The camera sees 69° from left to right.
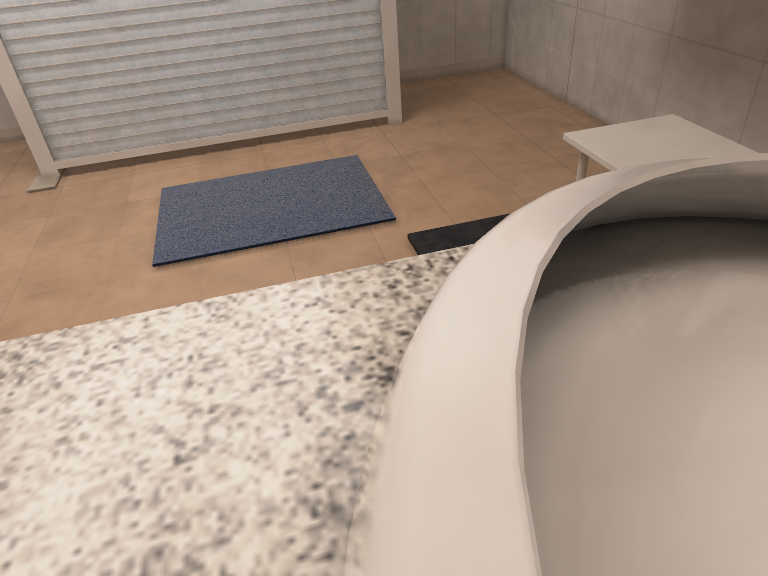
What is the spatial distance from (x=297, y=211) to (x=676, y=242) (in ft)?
6.931

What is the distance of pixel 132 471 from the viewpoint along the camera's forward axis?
0.234 metres

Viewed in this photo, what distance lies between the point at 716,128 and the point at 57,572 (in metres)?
2.653

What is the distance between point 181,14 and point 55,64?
62.5 cm

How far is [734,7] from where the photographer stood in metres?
2.086

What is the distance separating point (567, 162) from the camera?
2616 millimetres

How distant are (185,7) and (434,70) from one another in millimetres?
1765

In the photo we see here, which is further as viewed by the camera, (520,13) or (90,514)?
(520,13)

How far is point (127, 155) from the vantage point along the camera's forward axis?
2.895 meters

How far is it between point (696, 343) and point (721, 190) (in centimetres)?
11.9

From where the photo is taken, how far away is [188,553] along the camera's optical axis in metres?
0.203

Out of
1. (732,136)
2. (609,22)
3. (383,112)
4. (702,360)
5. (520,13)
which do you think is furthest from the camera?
(520,13)

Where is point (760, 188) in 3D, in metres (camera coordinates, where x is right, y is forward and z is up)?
(0.221, 0.330, 0.058)

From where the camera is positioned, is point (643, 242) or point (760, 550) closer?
point (760, 550)

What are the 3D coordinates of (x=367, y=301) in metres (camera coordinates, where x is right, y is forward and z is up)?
(-0.009, 0.318, -0.008)

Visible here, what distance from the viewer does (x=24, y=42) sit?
2533mm

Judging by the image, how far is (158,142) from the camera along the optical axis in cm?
292.4

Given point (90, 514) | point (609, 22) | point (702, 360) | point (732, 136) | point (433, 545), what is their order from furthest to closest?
point (609, 22), point (732, 136), point (702, 360), point (90, 514), point (433, 545)

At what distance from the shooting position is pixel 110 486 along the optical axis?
0.750 ft

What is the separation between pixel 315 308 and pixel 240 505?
4.87 inches

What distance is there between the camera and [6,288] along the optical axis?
2063mm

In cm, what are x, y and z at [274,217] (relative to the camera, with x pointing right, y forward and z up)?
(-45.4, 233.3, 29.3)

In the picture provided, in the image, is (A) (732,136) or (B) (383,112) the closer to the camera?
(A) (732,136)
